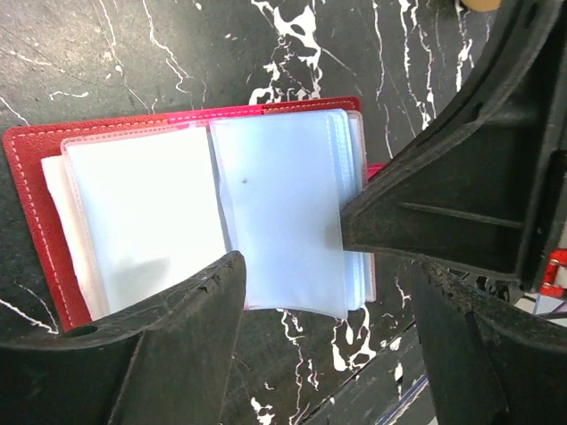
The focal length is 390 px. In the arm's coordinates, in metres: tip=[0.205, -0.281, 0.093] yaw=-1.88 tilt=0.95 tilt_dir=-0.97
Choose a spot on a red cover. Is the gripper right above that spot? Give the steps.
Red cover: at (30, 141)
Going straight down, the gripper lands at: (268, 240)
Error right in the picture ≈ -0.083 m
Error up in the picture ≈ 0.045 m
Picture right, in the arm's axes = (cos(yaw), sin(yaw)) = (cos(-1.88), sin(-1.88)) = (-0.304, -0.953)
Picture up, in the arm's axes = (-sin(yaw), cos(yaw)) = (0.953, -0.304)
Move = error right × picture right + error up × picture up = -0.083 × (-0.304, -0.953) + 0.045 × (0.953, -0.304) = (0.068, 0.065) m
New position = tip + move = (0.205, -0.281) + (0.068, 0.065) = (0.273, -0.216) m
Length of the move = √(0.068² + 0.065²) = 0.094 m
Lined up (within 0.02 m)? 0.094 ≥ 0.02, so no
